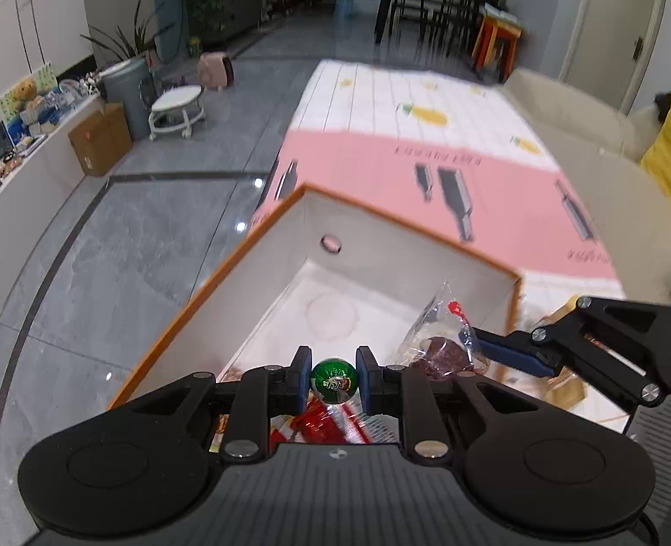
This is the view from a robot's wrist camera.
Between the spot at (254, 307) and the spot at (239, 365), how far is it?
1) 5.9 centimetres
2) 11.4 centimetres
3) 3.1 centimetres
1
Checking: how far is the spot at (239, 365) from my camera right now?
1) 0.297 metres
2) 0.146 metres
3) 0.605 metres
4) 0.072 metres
1
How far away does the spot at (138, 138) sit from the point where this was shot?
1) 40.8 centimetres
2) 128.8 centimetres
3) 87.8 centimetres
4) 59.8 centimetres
2
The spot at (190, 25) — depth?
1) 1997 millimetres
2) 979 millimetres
1
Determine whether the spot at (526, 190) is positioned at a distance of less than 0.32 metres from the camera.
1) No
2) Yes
1
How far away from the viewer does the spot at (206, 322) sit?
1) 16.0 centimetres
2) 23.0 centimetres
2
